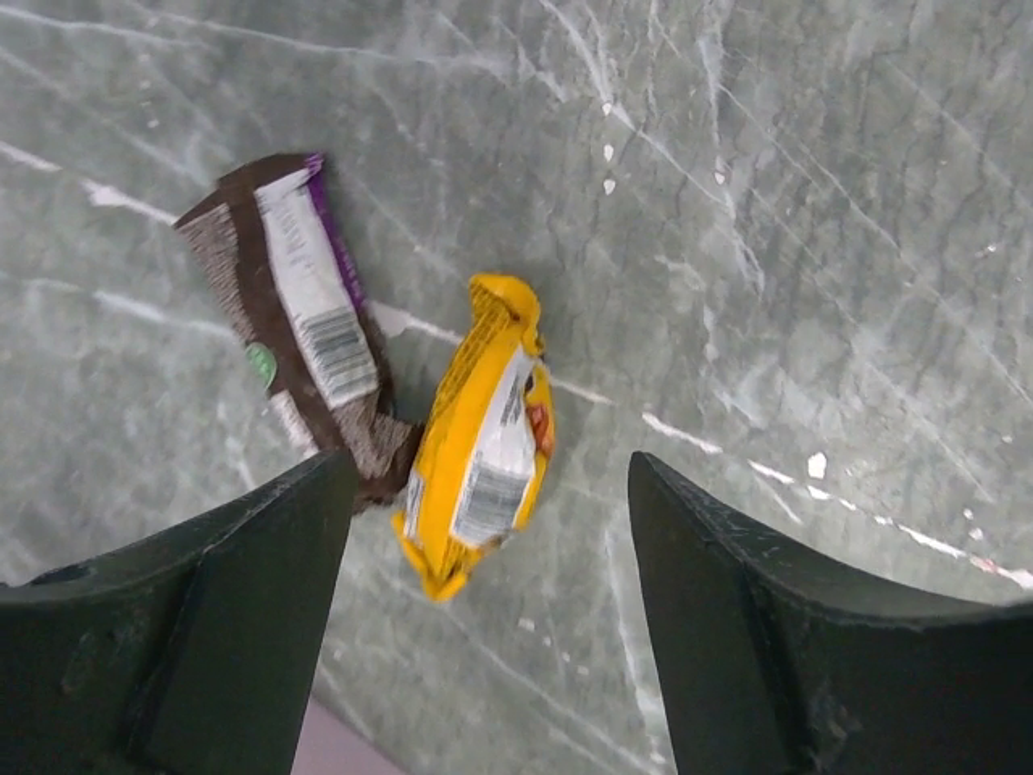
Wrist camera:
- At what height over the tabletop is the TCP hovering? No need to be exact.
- The drop is 9 cm.
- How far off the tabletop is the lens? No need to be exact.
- The camera is at 22 cm.
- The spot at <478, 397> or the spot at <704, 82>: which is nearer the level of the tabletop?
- It's the spot at <704, 82>.
